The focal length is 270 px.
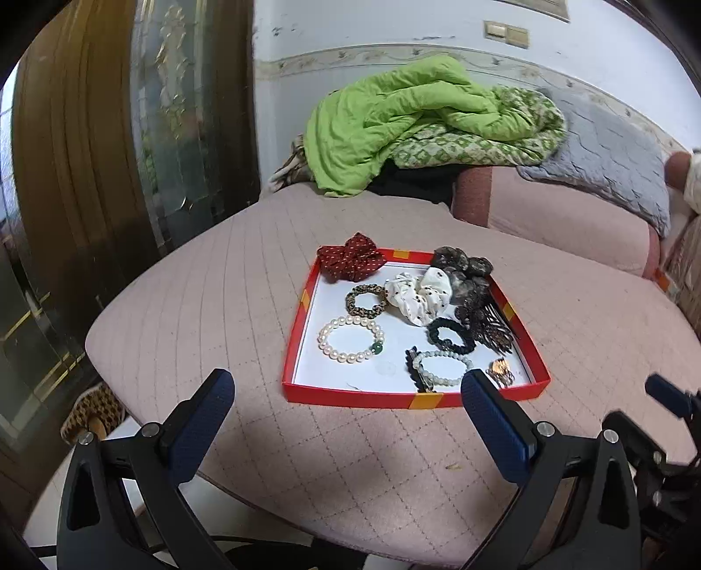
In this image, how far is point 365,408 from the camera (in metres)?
0.225

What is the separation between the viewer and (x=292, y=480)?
17.5cm

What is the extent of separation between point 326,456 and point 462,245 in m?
0.486

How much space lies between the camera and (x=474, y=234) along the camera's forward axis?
1.947 ft

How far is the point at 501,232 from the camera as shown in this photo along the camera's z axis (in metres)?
0.622

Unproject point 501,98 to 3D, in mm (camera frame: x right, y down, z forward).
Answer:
(480, -612, 575)

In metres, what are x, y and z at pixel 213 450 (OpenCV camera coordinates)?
(-0.121, 0.141, 0.189)

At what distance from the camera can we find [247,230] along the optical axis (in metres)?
0.561

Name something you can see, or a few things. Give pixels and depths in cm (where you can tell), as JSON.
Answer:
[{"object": "black scrunchie", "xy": [451, 335], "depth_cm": 29.7}, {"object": "pearl bracelet", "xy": [350, 339]}, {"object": "red tray", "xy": [412, 399], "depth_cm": 21.1}, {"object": "red dotted scrunchie", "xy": [350, 261], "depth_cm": 35.7}, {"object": "white dotted scrunchie", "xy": [418, 295], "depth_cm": 30.5}, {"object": "pale bead bracelet", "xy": [443, 367]}]

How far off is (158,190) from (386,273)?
807mm

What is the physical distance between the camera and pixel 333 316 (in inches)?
12.63

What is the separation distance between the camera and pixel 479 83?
0.636 metres

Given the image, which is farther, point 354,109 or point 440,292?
point 354,109

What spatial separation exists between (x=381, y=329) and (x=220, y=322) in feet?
0.653

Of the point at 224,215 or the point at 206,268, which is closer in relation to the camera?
the point at 206,268

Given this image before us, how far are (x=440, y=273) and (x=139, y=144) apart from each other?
909 mm

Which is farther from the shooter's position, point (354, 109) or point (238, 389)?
point (354, 109)

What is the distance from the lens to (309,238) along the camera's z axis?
20.39 inches
